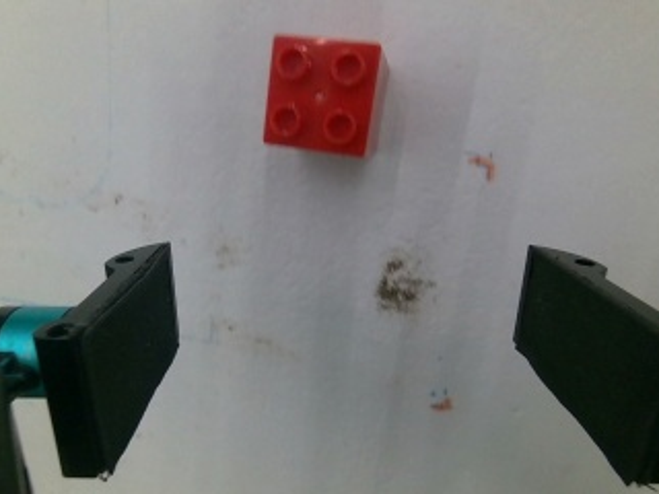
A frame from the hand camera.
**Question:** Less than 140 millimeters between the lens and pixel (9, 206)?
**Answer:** No.

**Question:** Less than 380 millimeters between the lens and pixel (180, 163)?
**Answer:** Yes.

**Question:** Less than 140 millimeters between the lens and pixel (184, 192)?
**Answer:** No.

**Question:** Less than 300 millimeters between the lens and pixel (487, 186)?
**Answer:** Yes.

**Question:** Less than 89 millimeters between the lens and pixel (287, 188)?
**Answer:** No.

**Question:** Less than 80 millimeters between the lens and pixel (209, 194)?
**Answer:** No.

